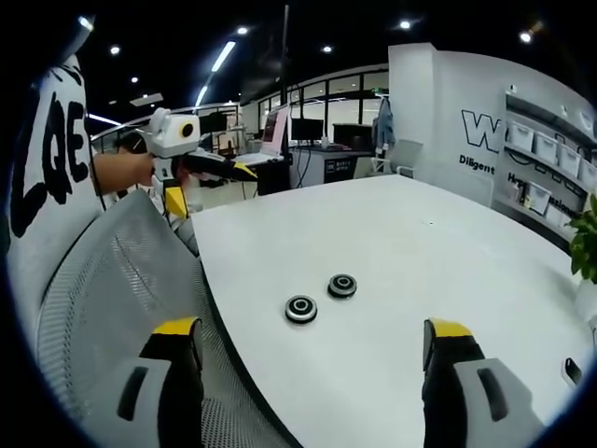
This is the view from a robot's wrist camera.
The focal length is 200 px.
Question: Length of the straight line joining pixel (382,87) and pixel (299,248) (centimetres)? Return JSON.
Answer: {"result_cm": 375.1}

Question: At which pixel can you see a wheel, and how far away, in centimetres? Return JSON.
Answer: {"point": [300, 309], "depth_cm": 24.4}

Question: How far from the camera would you say pixel (353,263) is (centimetres)? Return JSON.
Answer: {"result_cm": 36.3}

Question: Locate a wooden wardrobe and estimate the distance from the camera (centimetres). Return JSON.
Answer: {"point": null, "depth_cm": null}

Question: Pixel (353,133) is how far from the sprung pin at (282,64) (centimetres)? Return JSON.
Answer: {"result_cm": null}

